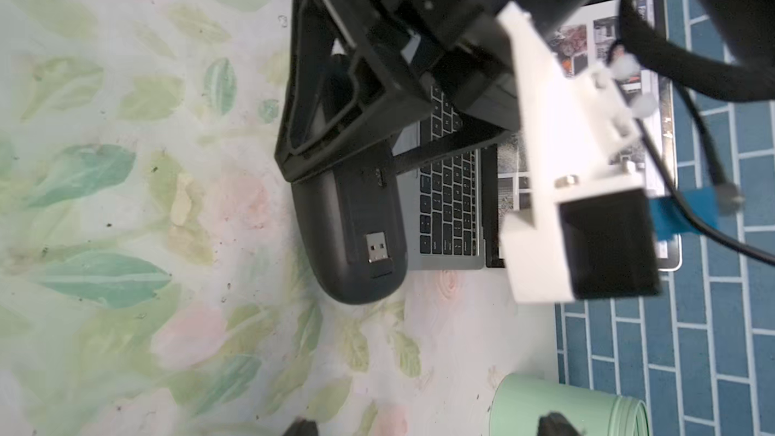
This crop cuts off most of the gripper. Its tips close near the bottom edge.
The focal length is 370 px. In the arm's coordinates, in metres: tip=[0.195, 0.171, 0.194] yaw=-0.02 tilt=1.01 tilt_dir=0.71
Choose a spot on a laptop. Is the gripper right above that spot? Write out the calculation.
Laptop: at (436, 189)
Going straight down, the gripper lands at: (176, 341)
Offset right in the picture ≈ 0.229 m
Offset up in the picture ≈ 0.121 m
Picture right, in the arm's axes = (cos(yaw), sin(yaw)) = (cos(-0.02), sin(-0.02)) = (1.000, -0.020)
Picture up, in the arm's axes = (-sin(yaw), cos(yaw)) = (0.020, 1.000)
Move = offset right * picture right + offset up * picture up = 0.229 * (1.000, -0.020) + 0.121 * (0.020, 1.000) = (0.231, 0.116) m
Goal = tip + move = (0.195, 0.171) + (0.231, 0.116) = (0.426, 0.287) m
Distance to move = sqrt(0.231^2 + 0.116^2) = 0.258 m
Lined up (within 0.02 m)? 0.258 >= 0.02, so no
